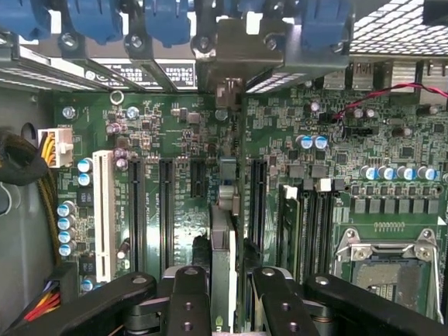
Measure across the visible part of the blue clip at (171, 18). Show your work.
Physical size ≈ 1.2 cm
Opposite edges: (145, 20), (187, 17)
Size in pixels = sqrt((187 - 145)^2 + (20 - 17)^2) = 42 px
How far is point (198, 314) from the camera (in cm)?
7.9
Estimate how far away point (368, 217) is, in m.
0.21
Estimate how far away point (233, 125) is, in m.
0.20
